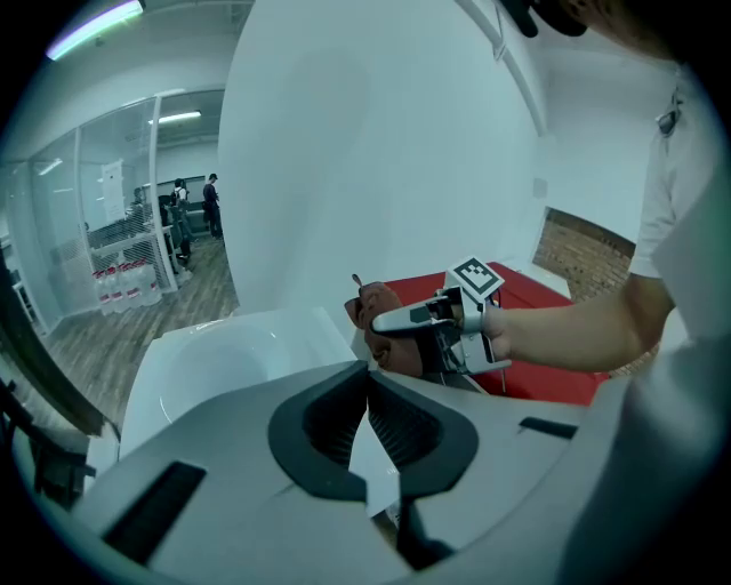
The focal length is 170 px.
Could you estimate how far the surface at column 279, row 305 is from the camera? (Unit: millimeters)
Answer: 434
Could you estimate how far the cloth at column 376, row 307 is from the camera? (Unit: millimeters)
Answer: 250
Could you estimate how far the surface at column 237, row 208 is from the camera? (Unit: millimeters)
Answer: 284
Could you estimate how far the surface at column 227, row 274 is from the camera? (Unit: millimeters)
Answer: 2021
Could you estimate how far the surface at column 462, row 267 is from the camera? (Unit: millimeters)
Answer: 229
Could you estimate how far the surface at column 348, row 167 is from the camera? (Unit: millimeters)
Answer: 365
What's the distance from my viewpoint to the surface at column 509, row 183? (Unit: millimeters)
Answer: 837
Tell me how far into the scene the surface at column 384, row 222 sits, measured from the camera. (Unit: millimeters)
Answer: 494
